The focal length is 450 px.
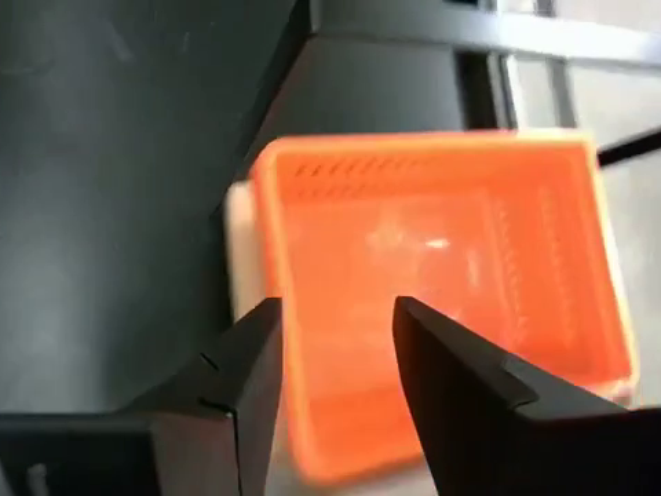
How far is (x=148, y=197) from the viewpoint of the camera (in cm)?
24.6

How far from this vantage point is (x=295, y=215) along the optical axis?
218 millimetres

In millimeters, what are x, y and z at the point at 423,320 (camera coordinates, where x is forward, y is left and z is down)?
(89, -18, 14)

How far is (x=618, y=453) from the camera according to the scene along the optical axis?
0.136 ft

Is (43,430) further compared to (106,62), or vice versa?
(106,62)

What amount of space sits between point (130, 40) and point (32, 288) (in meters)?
0.150

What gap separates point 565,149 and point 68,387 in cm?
27.3

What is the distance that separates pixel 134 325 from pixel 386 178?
5.97 inches

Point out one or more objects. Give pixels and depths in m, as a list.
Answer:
- orange basket [441, 281]: 0.247 m

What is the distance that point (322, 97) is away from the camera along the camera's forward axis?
296 millimetres

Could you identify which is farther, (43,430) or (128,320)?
(128,320)

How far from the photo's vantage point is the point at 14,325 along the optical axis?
0.213 metres

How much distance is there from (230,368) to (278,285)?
0.080 m

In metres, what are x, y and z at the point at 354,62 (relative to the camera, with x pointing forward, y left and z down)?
(0.309, -0.016, -0.128)

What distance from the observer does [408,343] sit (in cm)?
9.5

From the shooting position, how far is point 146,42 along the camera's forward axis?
259 millimetres

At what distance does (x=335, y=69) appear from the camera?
30.3 centimetres

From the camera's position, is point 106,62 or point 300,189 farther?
point 106,62
